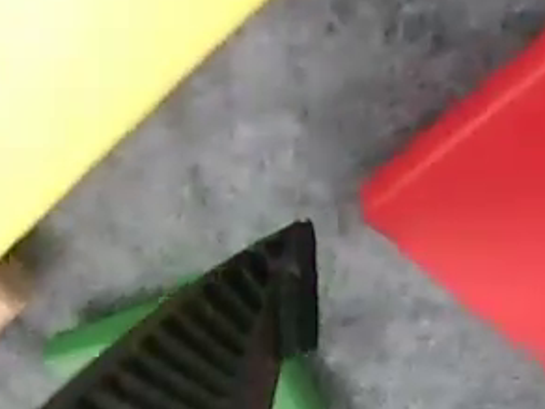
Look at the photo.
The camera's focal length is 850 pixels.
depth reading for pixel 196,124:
123 mm.
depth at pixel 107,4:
105 mm.
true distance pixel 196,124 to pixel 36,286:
42 mm.
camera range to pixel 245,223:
132 mm.
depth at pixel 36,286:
144 mm.
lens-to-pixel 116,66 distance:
110 mm.
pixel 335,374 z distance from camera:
147 mm.
